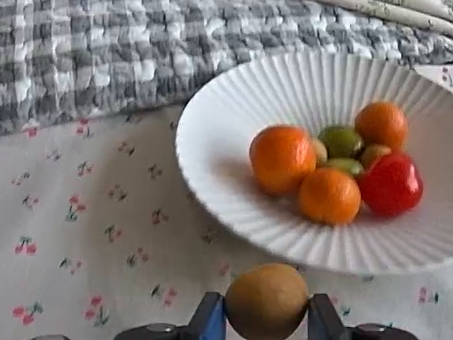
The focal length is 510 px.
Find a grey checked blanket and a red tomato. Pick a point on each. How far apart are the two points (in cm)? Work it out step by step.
Grey checked blanket: pixel (37, 15), depth ≈ 37.3 cm
Red tomato: pixel (391, 183), depth ≈ 29.6 cm
Gap across the image ≈ 30.0 cm
Depth gap = 37.3 - 29.6 = 7.7 cm
Straight-line distance = √(gap across the image² + depth gap²) = √(30.0² + 7.7²) = 31.0 cm
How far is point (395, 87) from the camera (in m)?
0.380
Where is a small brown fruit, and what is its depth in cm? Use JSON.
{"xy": [268, 304], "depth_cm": 13.8}
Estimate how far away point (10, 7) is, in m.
0.377
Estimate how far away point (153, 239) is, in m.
0.296
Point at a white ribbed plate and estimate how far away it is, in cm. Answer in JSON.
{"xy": [451, 246], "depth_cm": 26.0}
